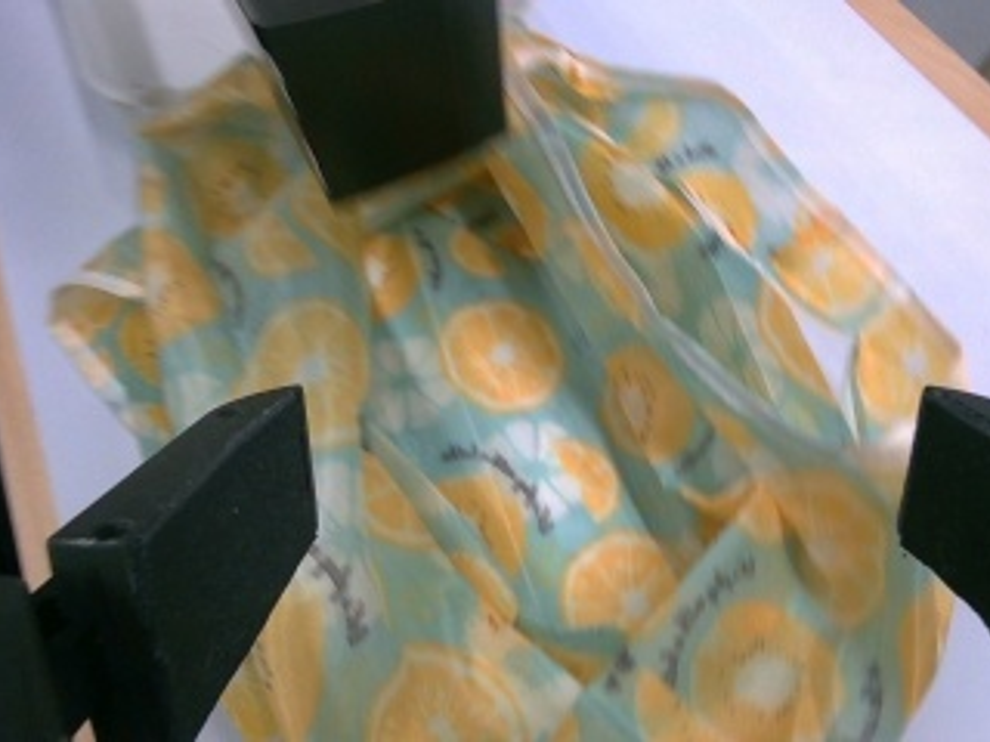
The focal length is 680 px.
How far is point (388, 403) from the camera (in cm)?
25.9
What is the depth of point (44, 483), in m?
0.229
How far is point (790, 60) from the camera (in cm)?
40.6
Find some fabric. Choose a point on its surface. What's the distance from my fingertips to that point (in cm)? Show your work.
Where the fingertips would meet: pixel (602, 409), depth ~ 11.2 cm
Fabric: pixel (611, 350), depth ~ 25.9 cm
Ahead = object depth - fingertip depth = 25.9 - 11.2 = 14.7 cm
Right of the fingertips ~ 1.5 cm
Down from the fingertips ~ -1.4 cm
Total distance = sqrt(ahead**2 + right**2 + down**2) = sqrt(14.7**2 + 1.5**2 + (-1.4)**2) = 14.8 cm
